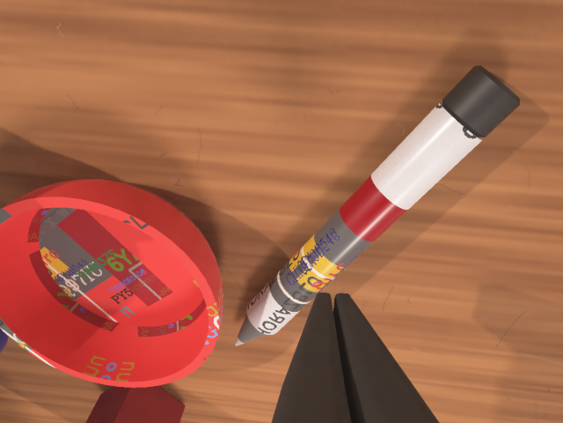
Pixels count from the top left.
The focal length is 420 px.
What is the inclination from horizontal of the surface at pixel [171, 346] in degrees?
74 deg.

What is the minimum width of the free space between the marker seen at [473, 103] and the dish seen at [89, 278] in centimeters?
0.9 cm.

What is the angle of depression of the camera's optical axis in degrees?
58 deg.

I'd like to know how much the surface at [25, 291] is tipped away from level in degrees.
74 deg.

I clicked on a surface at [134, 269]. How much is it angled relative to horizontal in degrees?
0 deg.

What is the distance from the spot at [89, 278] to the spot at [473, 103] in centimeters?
14.2 cm.

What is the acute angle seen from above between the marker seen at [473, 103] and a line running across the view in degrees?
55 deg.

